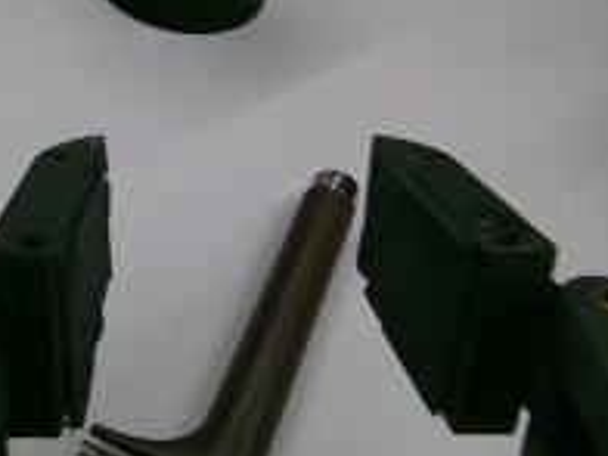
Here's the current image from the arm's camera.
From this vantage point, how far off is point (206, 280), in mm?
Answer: It's roughly 216 mm from the lens.
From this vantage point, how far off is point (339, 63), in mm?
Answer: It's roughly 312 mm from the lens.
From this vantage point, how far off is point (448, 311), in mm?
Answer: It's roughly 86 mm from the lens.
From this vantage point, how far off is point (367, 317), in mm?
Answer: It's roughly 226 mm from the lens.
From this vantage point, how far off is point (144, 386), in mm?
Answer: It's roughly 187 mm from the lens.
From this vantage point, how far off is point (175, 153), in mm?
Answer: It's roughly 246 mm from the lens.
